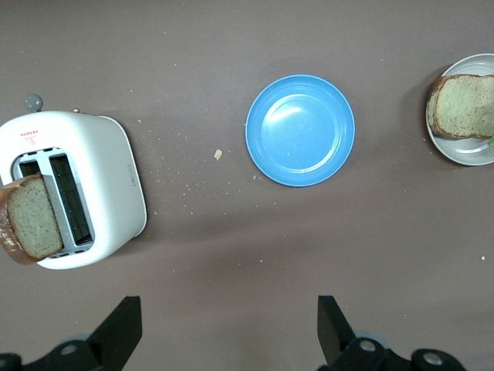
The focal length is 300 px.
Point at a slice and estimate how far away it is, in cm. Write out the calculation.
Position in the image: (29, 233)
Edges: (13, 183), (37, 260)
Size in the image = √((37 - 13)² + (260 - 183)²) = 81 px
Actual size ≈ 10.0 cm
Depth = focal length · actual size / size in the image = 300 · 10.0 / 81 = 37.0 cm
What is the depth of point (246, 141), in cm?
54.1
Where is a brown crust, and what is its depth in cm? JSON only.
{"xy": [9, 241], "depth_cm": 34.3}
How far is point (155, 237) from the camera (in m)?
0.586
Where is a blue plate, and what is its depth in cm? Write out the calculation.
Position in the image: (301, 124)
Edges: (300, 75), (300, 186)
Size in the image = 186 - 75 = 111 px
Actual size ≈ 20.0 cm
Depth = focal length · actual size / size in the image = 300 · 20.0 / 111 = 54.1 cm
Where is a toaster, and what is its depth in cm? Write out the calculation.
Position in the image: (79, 151)
Edges: (51, 111), (93, 262)
Size in the image = √((93 - 51)² + (262 - 111)²) = 157 px
Actual size ≈ 21.3 cm
Depth = focal length · actual size / size in the image = 300 · 21.3 / 157 = 40.7 cm
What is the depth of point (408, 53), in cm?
54.5
